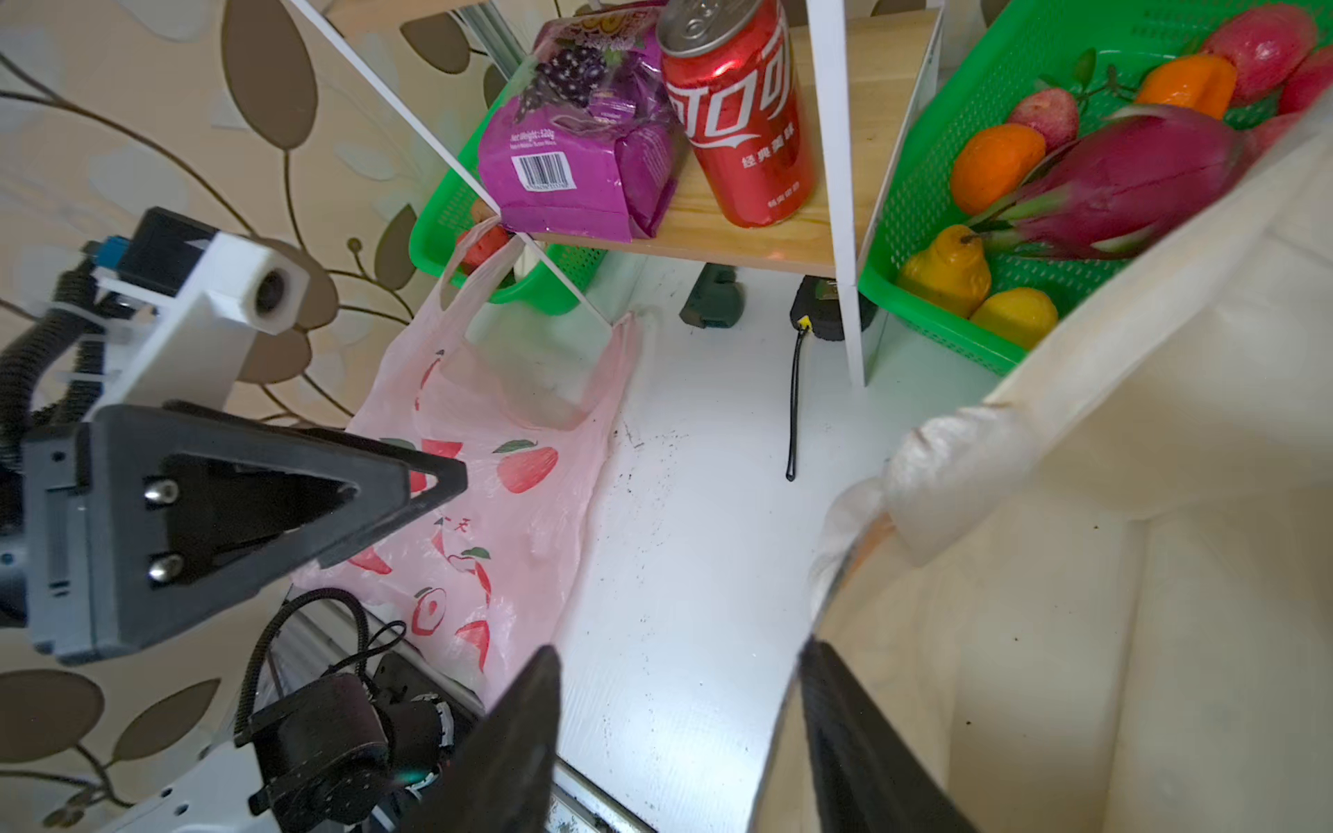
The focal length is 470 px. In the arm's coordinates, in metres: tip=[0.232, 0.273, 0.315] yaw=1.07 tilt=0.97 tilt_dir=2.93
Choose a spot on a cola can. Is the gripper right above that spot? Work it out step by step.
Cola can: at (743, 108)
Going straight down, the gripper lands at: (833, 650)
Gap right in the picture ≈ 0.014 m (measured in the arm's xy plane; from this camera angle, the point appears left of the landing spot)
Gap up in the picture ≈ 0.226 m
Picture right, in the arm's axes = (cos(yaw), sin(yaw)) = (cos(1.07), sin(1.07)) = (0.480, 0.877)
Picture up, in the arm's axes = (-sin(yaw), cos(yaw)) = (-0.877, 0.480)
Move = gap right × picture right + gap up × picture up = 0.014 × (0.480, 0.877) + 0.226 × (-0.877, 0.480) = (-0.191, 0.121) m
New position = tip + move = (0.232, 0.273) + (-0.191, 0.121) = (0.041, 0.394) m
Distance to move = √((-0.191)² + 0.121²) = 0.226 m
Lined up (within 0.02 m)? 0.226 ≥ 0.02, so no
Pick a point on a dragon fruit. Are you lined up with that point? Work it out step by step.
Dragon fruit: at (1125, 181)
Going straight down, the gripper lands at: (833, 650)
Gap right in the picture ≈ 0.234 m
Gap up in the picture ≈ 0.265 m
Picture right, in the arm's axes = (cos(yaw), sin(yaw)) = (cos(1.07), sin(1.07)) = (0.480, 0.877)
Picture up, in the arm's axes = (-sin(yaw), cos(yaw)) = (-0.877, 0.480)
Move = gap right × picture right + gap up × picture up = 0.234 × (0.480, 0.877) + 0.265 × (-0.877, 0.480) = (-0.120, 0.332) m
New position = tip + move = (0.232, 0.273) + (-0.120, 0.332) = (0.112, 0.605) m
Distance to move = √((-0.120)² + 0.332²) = 0.353 m
Lined up (within 0.02 m)? 0.353 ≥ 0.02, so no
